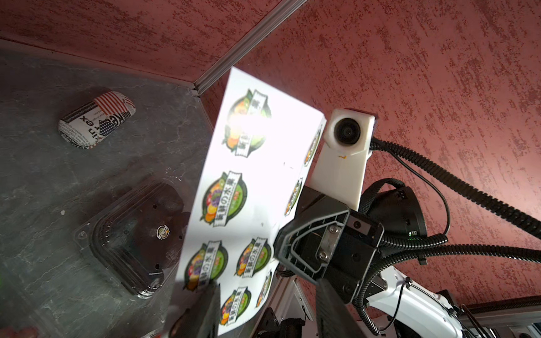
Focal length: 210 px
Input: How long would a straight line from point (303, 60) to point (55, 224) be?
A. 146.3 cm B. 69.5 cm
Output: B
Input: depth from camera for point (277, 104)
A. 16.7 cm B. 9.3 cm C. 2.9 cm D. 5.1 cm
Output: B
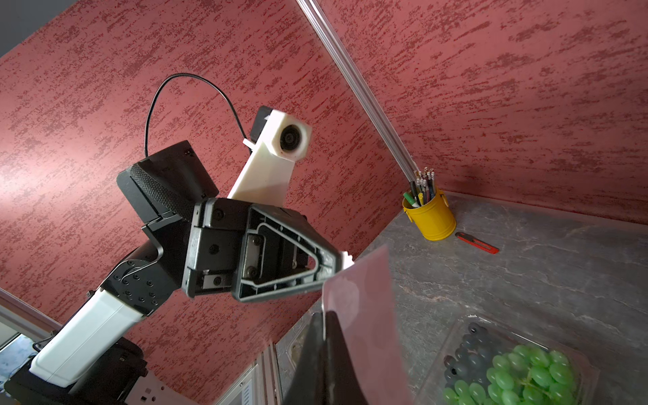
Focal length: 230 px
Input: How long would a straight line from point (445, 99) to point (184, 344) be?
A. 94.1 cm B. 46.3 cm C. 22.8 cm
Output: A
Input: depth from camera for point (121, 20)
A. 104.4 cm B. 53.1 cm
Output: B
